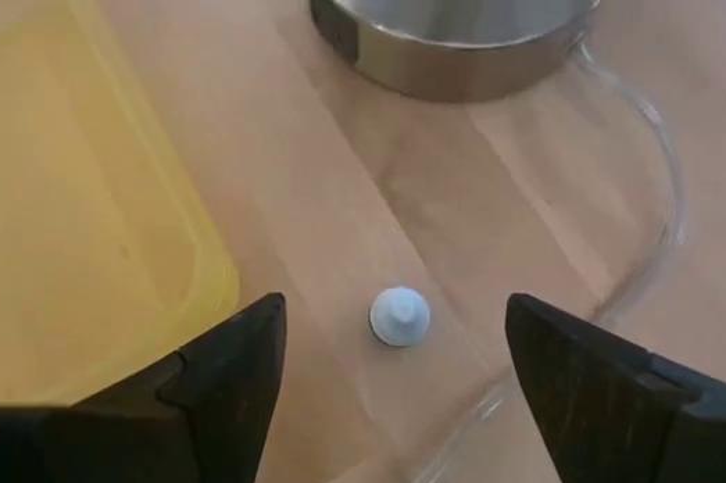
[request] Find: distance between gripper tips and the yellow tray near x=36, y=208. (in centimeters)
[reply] 15.5 centimeters
